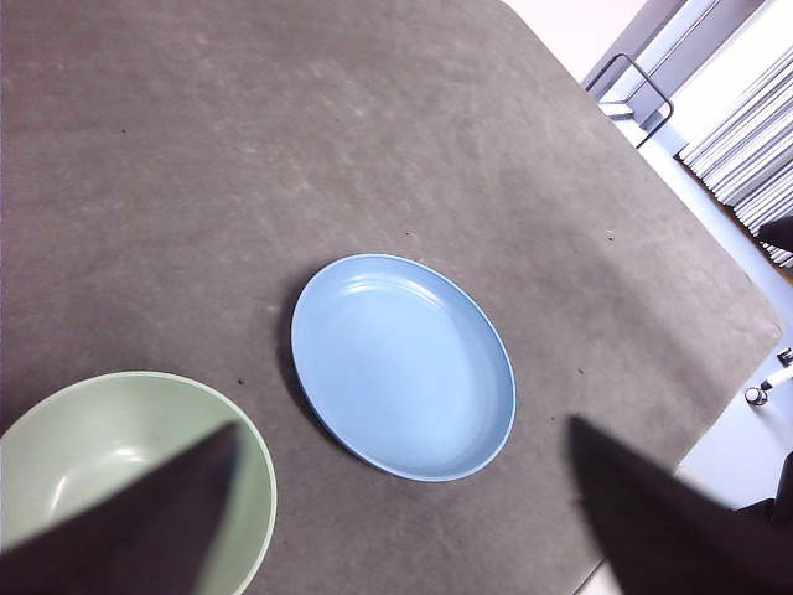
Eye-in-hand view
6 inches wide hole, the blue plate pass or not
no
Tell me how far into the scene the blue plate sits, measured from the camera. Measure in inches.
roughly 18.4 inches
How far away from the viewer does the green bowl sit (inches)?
roughly 12.5 inches
